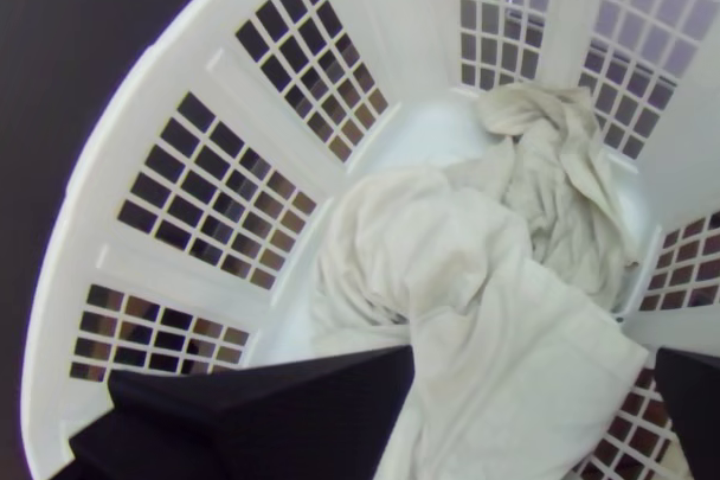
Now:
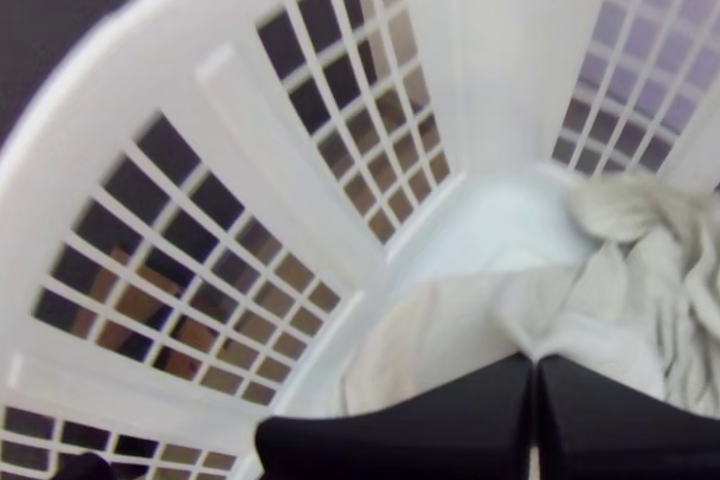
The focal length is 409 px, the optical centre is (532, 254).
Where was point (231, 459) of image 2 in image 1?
[245, 335]
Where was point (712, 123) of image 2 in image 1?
[557, 33]
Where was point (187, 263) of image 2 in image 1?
[211, 180]
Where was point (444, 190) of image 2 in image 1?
[386, 117]
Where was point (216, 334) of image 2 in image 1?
[231, 230]
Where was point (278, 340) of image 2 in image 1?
[273, 236]
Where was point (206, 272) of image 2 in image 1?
[223, 185]
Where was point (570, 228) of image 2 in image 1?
[481, 131]
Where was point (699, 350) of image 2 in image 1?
[581, 211]
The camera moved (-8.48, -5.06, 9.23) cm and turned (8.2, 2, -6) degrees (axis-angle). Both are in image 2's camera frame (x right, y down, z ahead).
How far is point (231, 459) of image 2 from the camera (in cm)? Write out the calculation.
Match in image 1: (245, 335)
Lens distortion: too large to triangulate
Estimated depth: about 19.7 cm
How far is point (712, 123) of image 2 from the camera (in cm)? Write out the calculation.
Match in image 1: (557, 33)
Lens distortion: too large to triangulate
Estimated depth: about 22.6 cm
